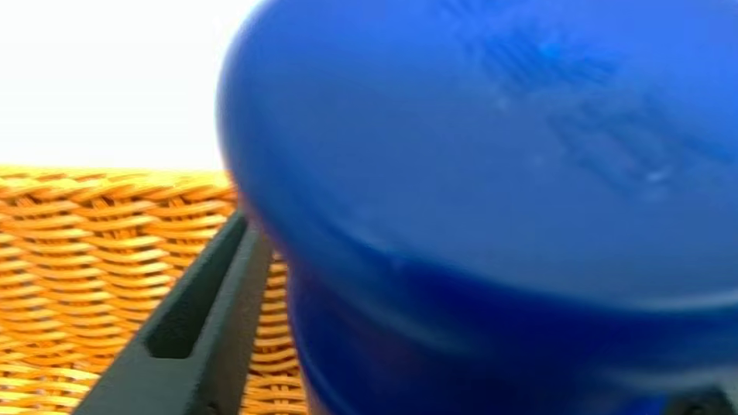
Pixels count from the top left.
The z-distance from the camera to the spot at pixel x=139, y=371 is 8 cm.
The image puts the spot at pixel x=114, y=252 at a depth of 19 cm.
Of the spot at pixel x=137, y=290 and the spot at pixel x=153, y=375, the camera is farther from the spot at pixel x=137, y=290.
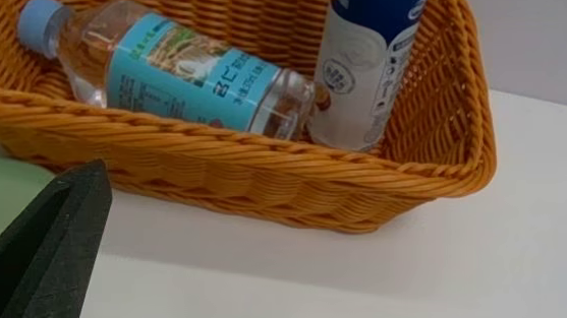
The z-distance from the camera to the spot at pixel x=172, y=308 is 33 cm.
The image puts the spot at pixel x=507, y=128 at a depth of 49 cm.
